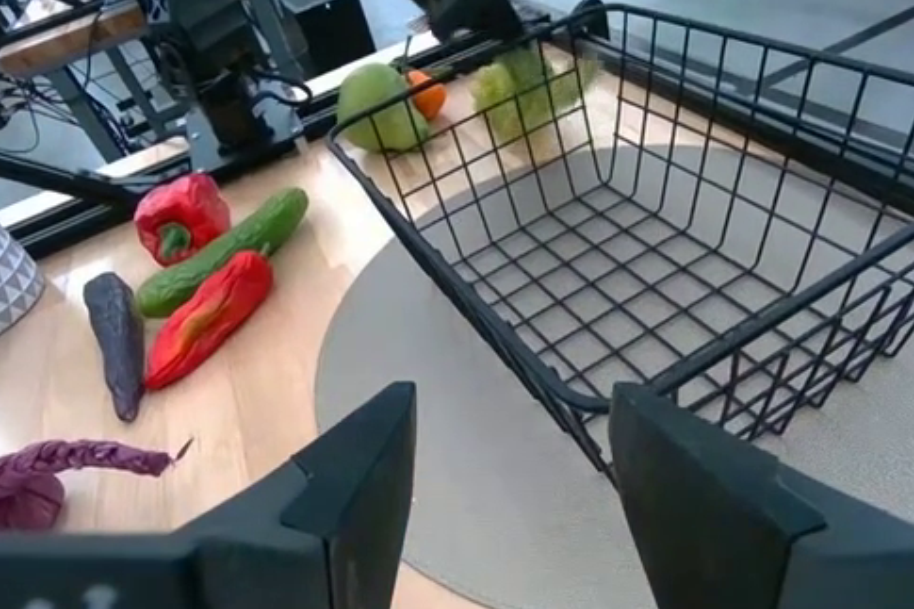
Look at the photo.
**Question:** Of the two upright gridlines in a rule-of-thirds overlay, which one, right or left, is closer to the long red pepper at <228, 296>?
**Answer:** left

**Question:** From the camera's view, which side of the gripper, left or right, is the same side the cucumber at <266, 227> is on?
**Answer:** left

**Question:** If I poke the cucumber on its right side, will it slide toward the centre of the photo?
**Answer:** no

